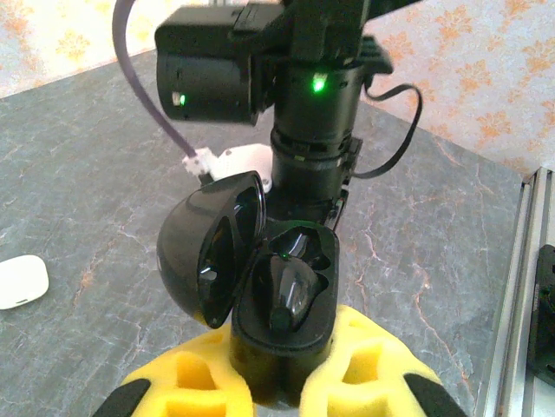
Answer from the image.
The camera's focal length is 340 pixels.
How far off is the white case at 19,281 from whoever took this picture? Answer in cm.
29.8 centimeters

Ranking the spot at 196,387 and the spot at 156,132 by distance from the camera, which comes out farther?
the spot at 156,132

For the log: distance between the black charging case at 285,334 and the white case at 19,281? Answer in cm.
32.9 centimeters

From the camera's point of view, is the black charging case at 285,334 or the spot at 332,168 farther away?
the spot at 332,168

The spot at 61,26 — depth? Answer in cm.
53.1 centimeters

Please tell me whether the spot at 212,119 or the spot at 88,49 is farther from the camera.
the spot at 88,49

